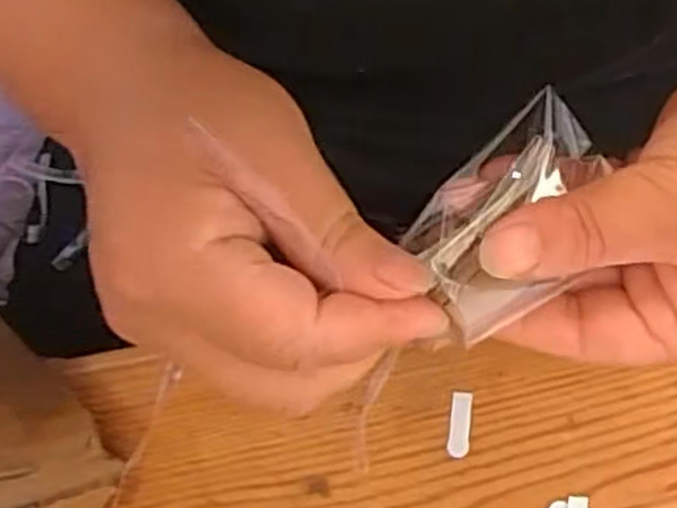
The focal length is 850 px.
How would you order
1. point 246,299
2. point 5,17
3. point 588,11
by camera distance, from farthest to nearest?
point 5,17
point 588,11
point 246,299

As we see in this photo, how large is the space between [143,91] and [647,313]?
0.151 meters

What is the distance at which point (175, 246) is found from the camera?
0.692ft

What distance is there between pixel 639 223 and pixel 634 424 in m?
0.118

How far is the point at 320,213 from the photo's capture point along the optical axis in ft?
0.740

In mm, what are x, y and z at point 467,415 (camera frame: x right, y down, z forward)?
(48, 59, 318)

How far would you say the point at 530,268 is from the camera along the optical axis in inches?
8.83

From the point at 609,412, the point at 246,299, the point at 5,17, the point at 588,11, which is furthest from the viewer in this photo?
the point at 609,412

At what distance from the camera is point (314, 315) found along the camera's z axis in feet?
0.702

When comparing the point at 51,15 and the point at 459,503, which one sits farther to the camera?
the point at 459,503

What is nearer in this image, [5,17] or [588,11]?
[588,11]

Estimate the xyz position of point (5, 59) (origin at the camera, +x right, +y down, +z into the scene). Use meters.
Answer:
(-0.101, -0.061, 0.276)

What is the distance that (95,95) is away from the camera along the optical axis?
0.247 metres

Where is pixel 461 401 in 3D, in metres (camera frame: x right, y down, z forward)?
(0.046, 0.054, 0.320)

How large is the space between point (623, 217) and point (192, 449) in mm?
193

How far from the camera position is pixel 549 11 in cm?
24.8

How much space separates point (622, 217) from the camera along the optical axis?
0.217m

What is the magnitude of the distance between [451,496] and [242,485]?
0.077 meters

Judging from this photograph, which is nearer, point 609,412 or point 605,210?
point 605,210

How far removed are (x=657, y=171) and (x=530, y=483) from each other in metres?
0.143

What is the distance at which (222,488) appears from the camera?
0.334 metres

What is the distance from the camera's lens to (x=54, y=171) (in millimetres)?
435

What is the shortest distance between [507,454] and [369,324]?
12.3 centimetres
